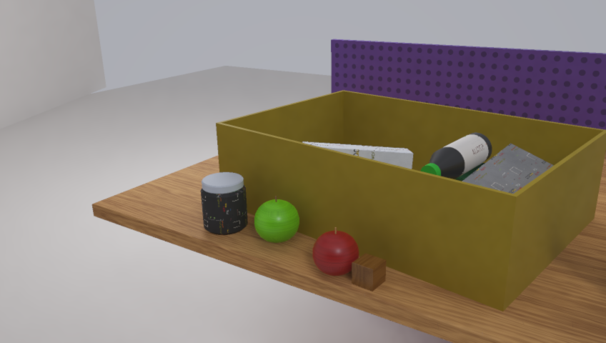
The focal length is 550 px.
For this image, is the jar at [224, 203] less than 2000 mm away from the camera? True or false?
True.
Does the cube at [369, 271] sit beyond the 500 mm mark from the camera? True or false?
True.
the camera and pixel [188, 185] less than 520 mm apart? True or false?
False.
